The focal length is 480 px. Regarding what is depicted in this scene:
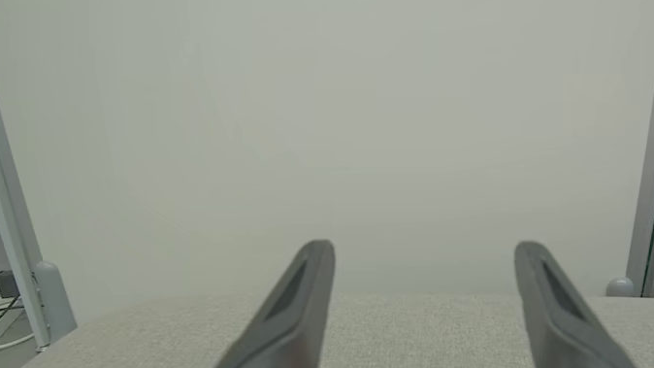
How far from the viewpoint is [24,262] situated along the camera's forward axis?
99.1 centimetres

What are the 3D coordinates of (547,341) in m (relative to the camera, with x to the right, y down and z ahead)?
(0.037, 0.027, 0.074)

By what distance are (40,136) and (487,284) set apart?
75.0 cm

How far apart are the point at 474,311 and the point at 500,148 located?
0.323 m

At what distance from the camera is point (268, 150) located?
0.759 meters

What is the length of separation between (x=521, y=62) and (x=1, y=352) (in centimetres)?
130.3

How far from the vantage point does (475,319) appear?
1.263 ft

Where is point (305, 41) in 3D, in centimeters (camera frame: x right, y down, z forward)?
(-2.7, -19.5, 69.3)

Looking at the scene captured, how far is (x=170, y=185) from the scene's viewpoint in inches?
32.55

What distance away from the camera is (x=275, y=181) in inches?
30.35

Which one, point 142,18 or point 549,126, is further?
point 142,18

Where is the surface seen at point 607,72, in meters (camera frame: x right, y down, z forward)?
(0.368, -0.152, 0.581)

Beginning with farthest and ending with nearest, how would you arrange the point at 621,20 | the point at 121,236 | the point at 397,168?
the point at 121,236, the point at 397,168, the point at 621,20

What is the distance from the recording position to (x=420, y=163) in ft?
2.274

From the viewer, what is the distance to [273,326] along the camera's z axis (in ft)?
0.260

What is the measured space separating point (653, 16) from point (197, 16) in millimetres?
611

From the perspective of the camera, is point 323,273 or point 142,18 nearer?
point 323,273

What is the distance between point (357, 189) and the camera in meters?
0.735

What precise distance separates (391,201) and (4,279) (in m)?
1.132

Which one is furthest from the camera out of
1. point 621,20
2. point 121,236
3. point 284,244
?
point 121,236

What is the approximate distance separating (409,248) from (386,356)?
40.0 centimetres

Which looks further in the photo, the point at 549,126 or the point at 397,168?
the point at 397,168

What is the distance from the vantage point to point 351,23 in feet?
2.192
